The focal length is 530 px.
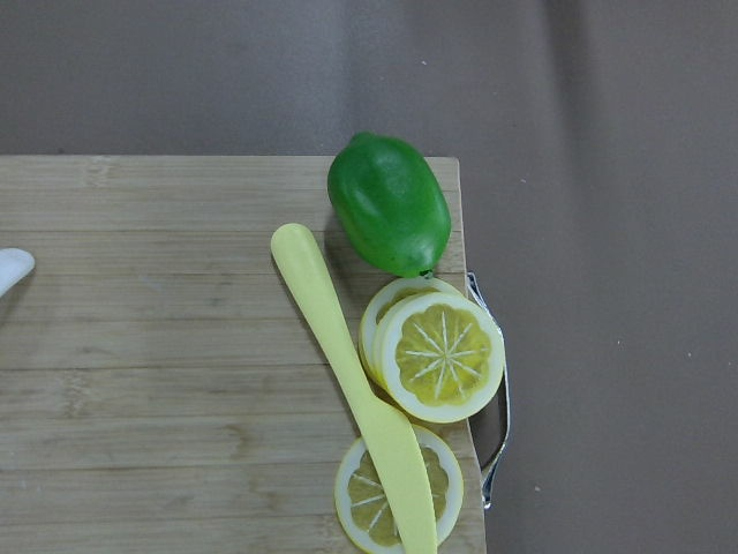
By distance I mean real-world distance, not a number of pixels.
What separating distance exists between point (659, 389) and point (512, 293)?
92mm

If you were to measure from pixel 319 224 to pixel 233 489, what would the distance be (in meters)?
0.134

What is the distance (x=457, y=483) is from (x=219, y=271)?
153 millimetres

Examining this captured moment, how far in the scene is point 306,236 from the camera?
26.6 cm

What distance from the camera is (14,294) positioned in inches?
10.14

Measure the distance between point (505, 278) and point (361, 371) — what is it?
98 millimetres

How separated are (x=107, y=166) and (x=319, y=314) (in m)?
0.135

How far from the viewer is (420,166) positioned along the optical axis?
0.792 feet

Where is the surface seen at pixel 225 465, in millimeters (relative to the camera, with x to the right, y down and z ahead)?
(-67, 88, 247)

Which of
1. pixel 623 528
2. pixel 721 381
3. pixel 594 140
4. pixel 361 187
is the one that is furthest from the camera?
pixel 594 140

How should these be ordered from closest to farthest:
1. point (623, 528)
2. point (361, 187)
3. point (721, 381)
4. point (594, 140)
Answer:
point (361, 187)
point (623, 528)
point (721, 381)
point (594, 140)

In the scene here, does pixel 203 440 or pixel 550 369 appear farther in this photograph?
pixel 550 369

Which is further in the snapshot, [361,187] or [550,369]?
[550,369]

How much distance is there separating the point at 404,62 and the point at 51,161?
20.2 cm

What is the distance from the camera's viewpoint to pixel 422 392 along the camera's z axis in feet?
0.799

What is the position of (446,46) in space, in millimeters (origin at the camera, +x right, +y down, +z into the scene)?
(46, -139, 323)

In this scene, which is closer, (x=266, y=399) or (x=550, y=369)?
(x=266, y=399)

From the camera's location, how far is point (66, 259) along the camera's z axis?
0.263 metres

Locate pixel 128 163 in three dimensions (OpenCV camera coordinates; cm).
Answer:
(-12.5, -5.8, 27.6)

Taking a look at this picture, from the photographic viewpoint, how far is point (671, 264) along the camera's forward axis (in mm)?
300

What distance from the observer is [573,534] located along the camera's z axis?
264mm

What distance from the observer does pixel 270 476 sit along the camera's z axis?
24.7cm

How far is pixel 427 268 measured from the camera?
24.3 centimetres
